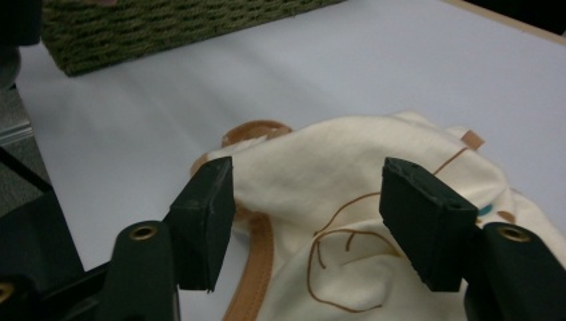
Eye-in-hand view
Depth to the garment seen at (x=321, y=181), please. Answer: Maybe 13.5cm.
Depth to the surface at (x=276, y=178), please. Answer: Maybe 13.1cm.
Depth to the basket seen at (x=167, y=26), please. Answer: Maybe 26.6cm.
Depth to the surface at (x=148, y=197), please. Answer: Maybe 17.2cm.
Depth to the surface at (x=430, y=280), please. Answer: Maybe 7.1cm.
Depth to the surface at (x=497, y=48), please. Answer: Maybe 32.0cm.
